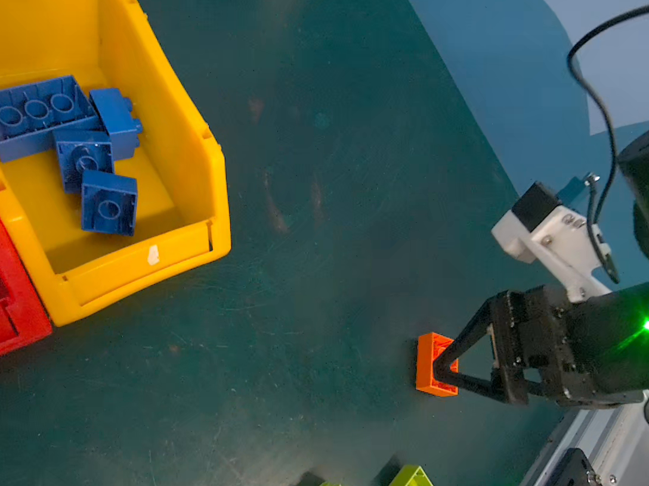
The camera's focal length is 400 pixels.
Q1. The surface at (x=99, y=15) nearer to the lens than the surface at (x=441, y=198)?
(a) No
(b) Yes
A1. (b) Yes

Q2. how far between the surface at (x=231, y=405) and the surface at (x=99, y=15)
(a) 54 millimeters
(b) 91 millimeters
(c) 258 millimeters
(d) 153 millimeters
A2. (c) 258 millimeters

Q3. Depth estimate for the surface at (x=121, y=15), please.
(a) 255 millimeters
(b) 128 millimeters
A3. (a) 255 millimeters

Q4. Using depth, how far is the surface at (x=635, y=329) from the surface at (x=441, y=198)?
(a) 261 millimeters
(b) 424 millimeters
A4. (a) 261 millimeters

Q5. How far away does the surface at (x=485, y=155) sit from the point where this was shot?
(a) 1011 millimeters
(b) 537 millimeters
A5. (b) 537 millimeters

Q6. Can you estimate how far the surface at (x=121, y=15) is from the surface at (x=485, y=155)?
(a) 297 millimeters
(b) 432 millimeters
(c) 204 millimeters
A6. (b) 432 millimeters

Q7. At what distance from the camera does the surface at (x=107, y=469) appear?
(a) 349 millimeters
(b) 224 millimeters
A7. (b) 224 millimeters

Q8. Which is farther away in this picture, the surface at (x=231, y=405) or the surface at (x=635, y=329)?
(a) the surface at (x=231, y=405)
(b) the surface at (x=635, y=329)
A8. (a) the surface at (x=231, y=405)

